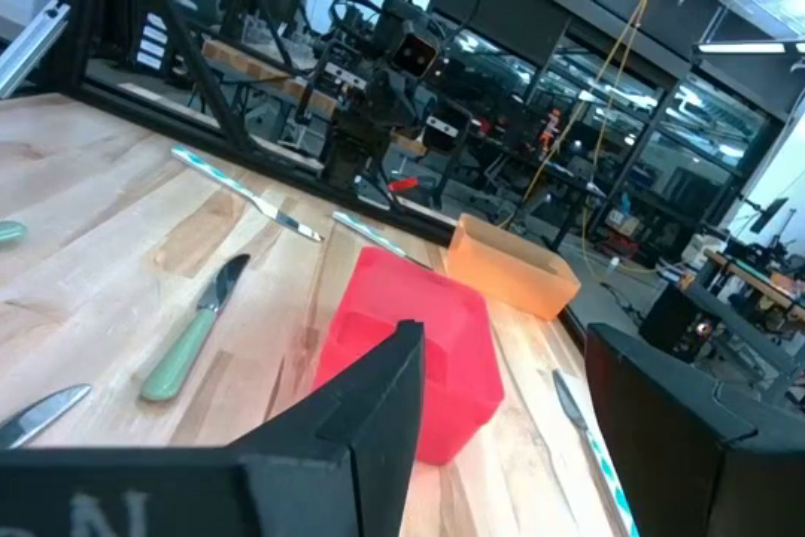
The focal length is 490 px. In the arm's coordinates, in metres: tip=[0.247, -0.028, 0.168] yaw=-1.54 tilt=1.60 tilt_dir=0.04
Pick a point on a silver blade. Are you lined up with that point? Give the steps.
Silver blade: at (21, 427)
Spot straight below the gripper: below the picture
Error right in the picture: about -0.158 m
Error up in the picture: about 0.094 m
Picture right, in the arm's axes = (cos(yaw), sin(yaw)) = (cos(-1.54), sin(-1.54)) = (0.031, -1.000)
Picture up, in the arm's axes = (-sin(yaw), cos(yaw)) = (1.000, 0.031)
Move = error right * picture right + error up * picture up = -0.158 * (0.031, -1.000) + 0.094 * (1.000, 0.031) = (0.089, 0.161) m
Goal = tip + move = (0.247, -0.028) + (0.089, 0.161) = (0.336, 0.133) m
Distance to move = sqrt(0.089^2 + 0.161^2) = 0.184 m
Lined up (within 0.02 m)? 0.184 >= 0.02, so no
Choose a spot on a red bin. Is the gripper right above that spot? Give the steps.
Red bin: at (395, 291)
Spot straight below the gripper: below the picture
Error right in the picture: about -0.018 m
Error up in the picture: about 0.340 m
Picture right, in the arm's axes = (cos(yaw), sin(yaw)) = (cos(-1.54), sin(-1.54)) = (0.031, -1.000)
Picture up, in the arm's axes = (-sin(yaw), cos(yaw)) = (1.000, 0.031)
Move = error right * picture right + error up * picture up = -0.018 * (0.031, -1.000) + 0.340 * (1.000, 0.031) = (0.339, 0.029) m
Goal = tip + move = (0.247, -0.028) + (0.339, 0.029) = (0.586, 0.001) m
Distance to move = sqrt(0.339^2 + 0.029^2) = 0.340 m
Lined up (within 0.02 m)? 0.340 >= 0.02, so no
